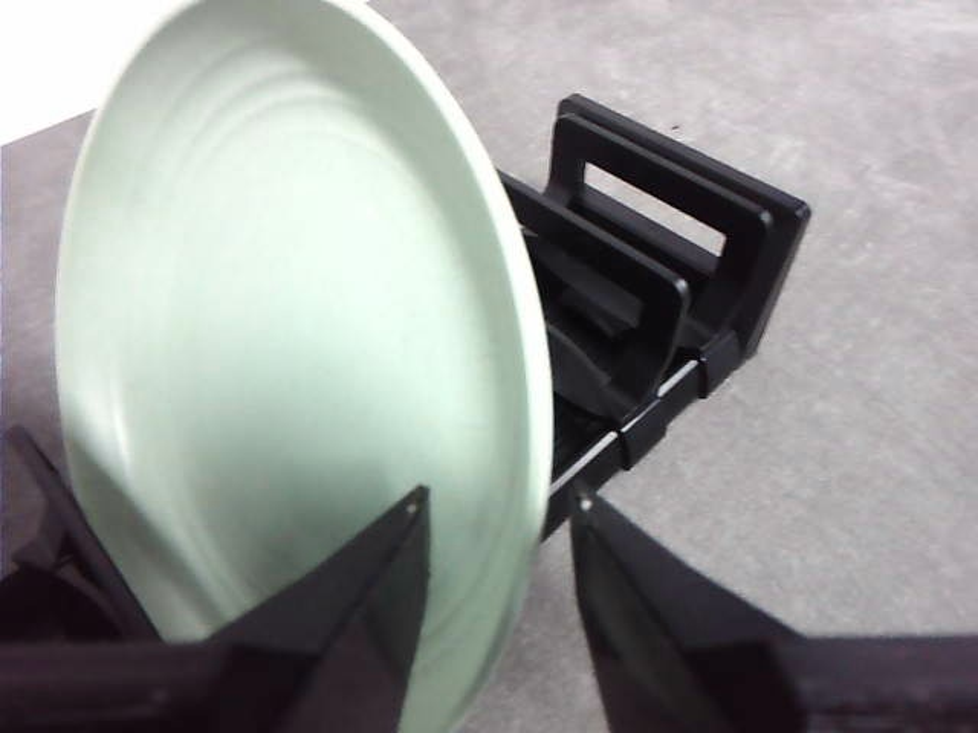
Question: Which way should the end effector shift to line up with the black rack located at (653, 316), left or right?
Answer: Right for the black rack located at (653, 316).

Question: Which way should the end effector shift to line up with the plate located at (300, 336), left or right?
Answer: Left for the plate located at (300, 336).

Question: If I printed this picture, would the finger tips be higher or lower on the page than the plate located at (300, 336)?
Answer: The finger tips are lower in the picture.

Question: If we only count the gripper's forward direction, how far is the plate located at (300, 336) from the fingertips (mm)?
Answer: Around 66 millimeters to go.

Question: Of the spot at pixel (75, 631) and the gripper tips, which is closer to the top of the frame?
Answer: The gripper tips are nearer the top of the frame than the spot at pixel (75, 631).

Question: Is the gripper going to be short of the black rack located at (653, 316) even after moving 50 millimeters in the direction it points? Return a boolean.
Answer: true

